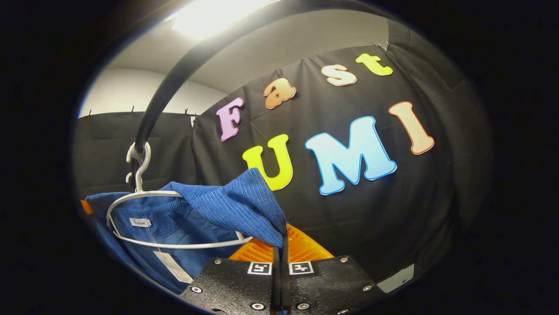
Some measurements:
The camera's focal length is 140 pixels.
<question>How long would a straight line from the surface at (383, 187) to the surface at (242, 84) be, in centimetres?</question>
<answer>I'd say 286.9 centimetres.</answer>
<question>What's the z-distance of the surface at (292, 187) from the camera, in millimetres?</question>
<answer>About 694 millimetres.</answer>
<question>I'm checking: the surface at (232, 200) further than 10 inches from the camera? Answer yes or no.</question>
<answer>No.</answer>
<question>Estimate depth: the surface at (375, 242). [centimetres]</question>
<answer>Roughly 43.0 centimetres.</answer>
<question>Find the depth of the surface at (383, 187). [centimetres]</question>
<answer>Approximately 46.6 centimetres.</answer>
